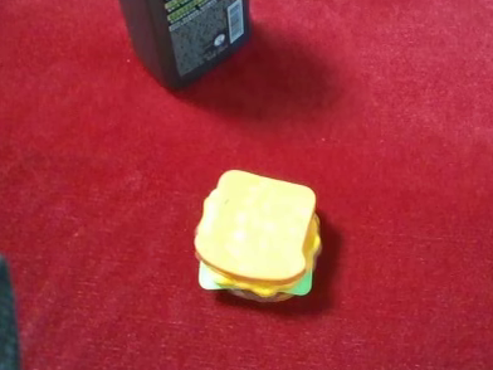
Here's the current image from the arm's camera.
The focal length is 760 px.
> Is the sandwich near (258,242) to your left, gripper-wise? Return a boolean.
True
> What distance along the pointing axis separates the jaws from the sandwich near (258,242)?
20.1 cm
